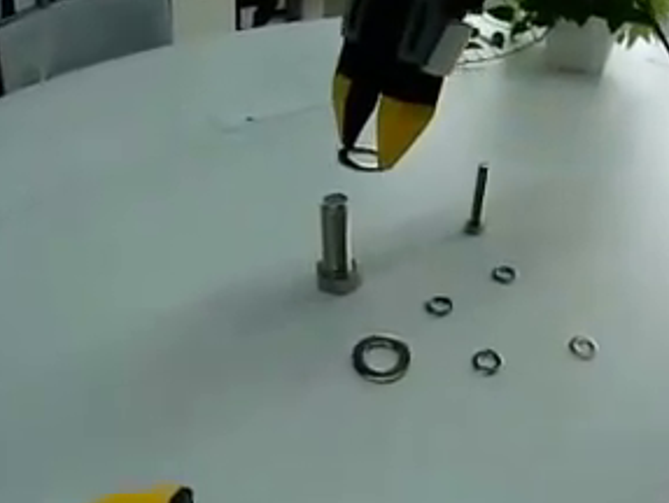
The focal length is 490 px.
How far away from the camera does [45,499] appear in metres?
0.211

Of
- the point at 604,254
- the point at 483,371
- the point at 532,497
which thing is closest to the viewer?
the point at 532,497

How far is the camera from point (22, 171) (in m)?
0.543

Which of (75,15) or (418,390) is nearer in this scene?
(418,390)

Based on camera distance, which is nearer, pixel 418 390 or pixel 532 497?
pixel 532 497

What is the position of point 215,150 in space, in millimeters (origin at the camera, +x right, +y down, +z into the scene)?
(-137, -113, 540)

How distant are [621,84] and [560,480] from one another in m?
0.899

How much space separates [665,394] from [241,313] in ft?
0.924

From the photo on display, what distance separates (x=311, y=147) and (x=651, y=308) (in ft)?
1.233

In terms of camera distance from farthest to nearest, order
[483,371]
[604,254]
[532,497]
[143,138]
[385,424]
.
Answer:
[143,138]
[604,254]
[483,371]
[385,424]
[532,497]

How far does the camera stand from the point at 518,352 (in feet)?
0.942

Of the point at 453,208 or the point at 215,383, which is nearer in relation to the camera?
the point at 215,383

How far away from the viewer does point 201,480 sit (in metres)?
0.226

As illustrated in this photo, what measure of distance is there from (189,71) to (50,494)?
2.534ft

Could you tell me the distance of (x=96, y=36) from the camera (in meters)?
1.003

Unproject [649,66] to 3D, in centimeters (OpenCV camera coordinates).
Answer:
(78.8, -50.5, 102.8)

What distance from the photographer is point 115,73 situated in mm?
883

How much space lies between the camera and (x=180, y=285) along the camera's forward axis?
350 millimetres

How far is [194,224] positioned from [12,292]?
0.174 metres

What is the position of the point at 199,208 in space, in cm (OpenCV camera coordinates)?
(-12.4, -3.9, 43.8)

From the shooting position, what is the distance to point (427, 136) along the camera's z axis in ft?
1.837

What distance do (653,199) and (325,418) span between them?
425 mm

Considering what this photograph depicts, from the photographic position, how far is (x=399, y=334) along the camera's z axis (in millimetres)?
305
